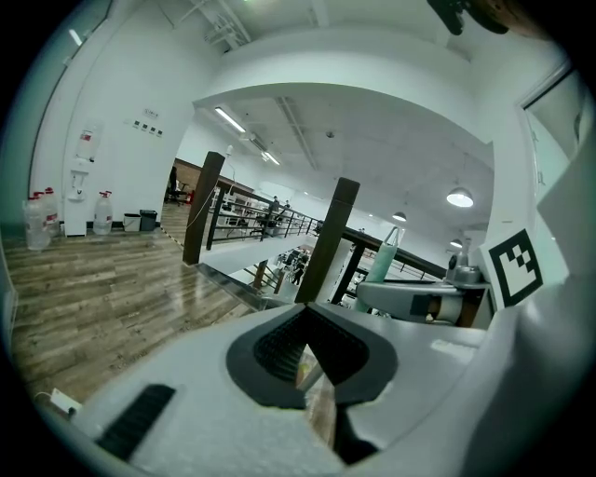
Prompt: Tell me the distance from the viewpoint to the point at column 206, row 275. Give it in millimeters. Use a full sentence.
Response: Along the camera's viewing axis, the point at column 206, row 275 is 1344mm out.

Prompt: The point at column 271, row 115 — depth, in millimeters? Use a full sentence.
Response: Along the camera's viewing axis, the point at column 271, row 115 is 3290mm out.

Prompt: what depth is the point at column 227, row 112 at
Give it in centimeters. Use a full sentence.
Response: The depth of the point at column 227, row 112 is 300.3cm.

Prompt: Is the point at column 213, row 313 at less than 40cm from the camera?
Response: no

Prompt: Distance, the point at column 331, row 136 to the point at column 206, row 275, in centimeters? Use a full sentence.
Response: The distance from the point at column 331, row 136 to the point at column 206, row 275 is 345.5cm.

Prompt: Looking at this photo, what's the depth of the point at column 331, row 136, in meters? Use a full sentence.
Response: The camera is separated from the point at column 331, row 136 by 2.732m.

